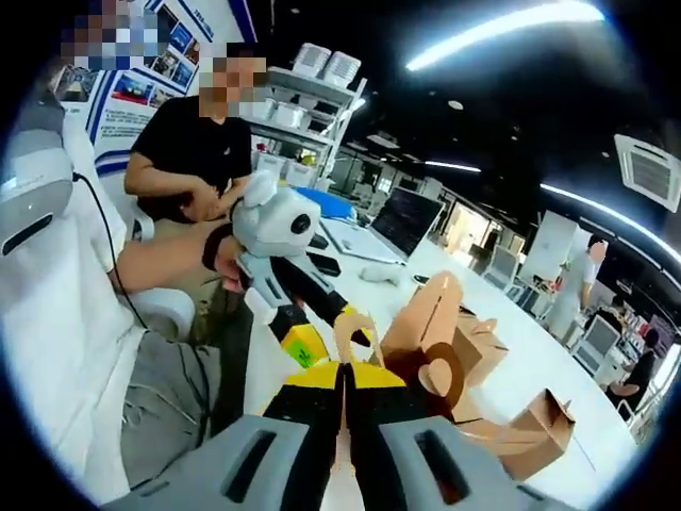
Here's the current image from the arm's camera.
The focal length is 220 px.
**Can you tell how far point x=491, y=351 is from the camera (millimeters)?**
Approximately 252 millimeters.

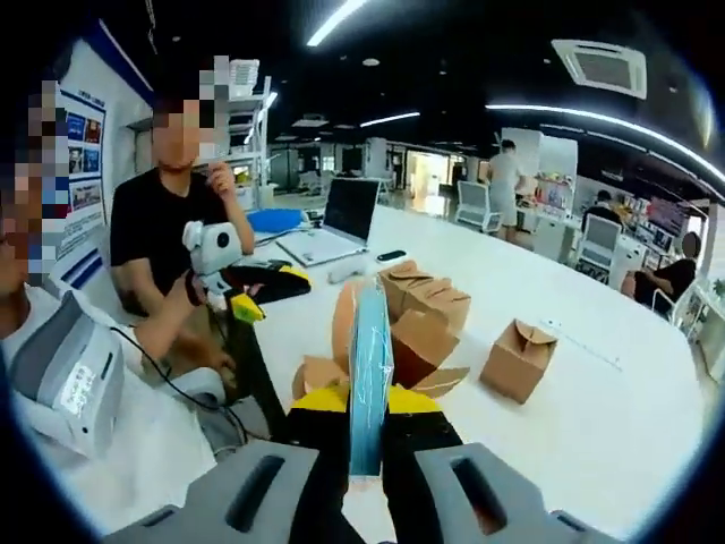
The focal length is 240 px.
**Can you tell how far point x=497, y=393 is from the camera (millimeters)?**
Approximately 308 millimeters.

